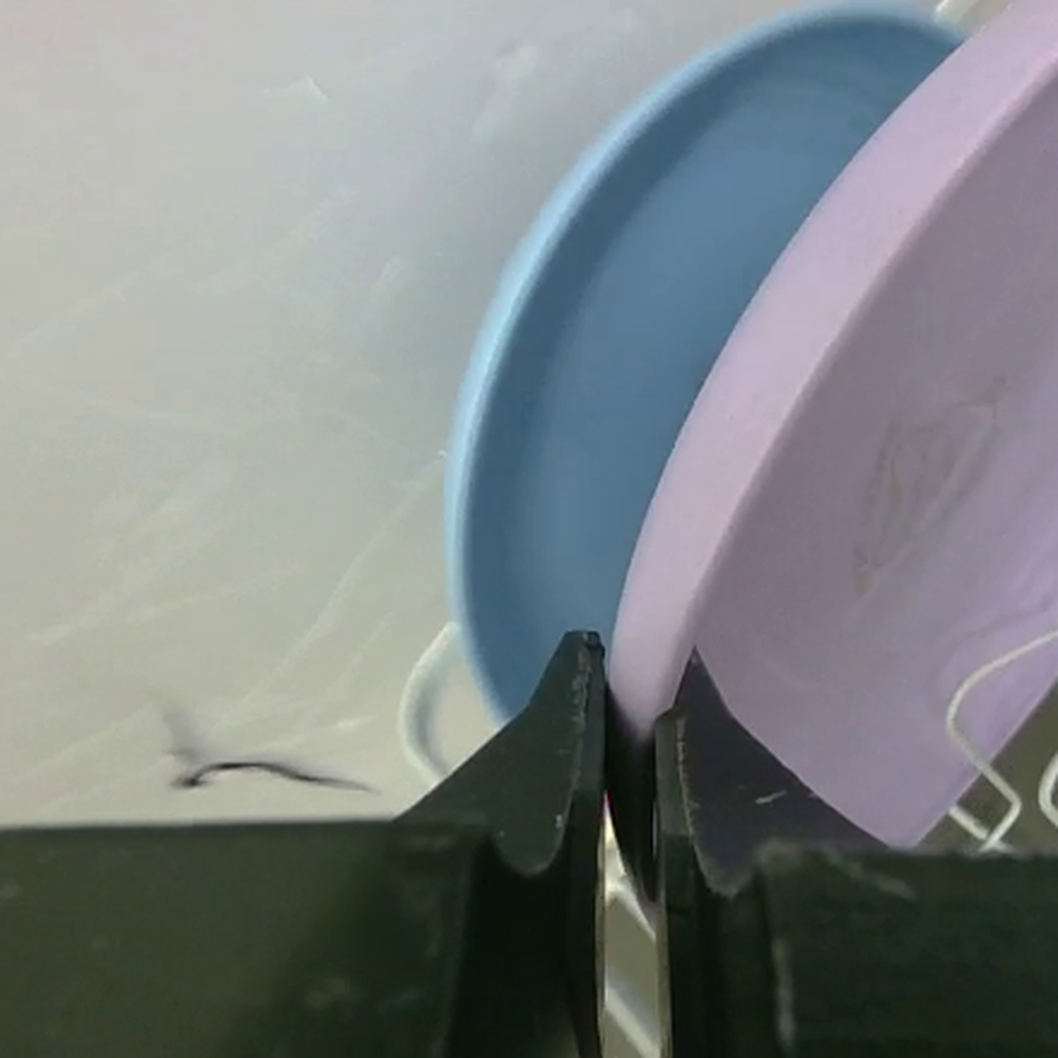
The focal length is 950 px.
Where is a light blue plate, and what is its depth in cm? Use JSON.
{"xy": [635, 271], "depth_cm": 19.4}
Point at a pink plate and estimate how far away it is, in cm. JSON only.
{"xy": [1037, 292], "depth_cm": 16.3}
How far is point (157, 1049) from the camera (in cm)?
3.0
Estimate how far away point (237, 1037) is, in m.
0.03
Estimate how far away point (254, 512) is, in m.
0.23
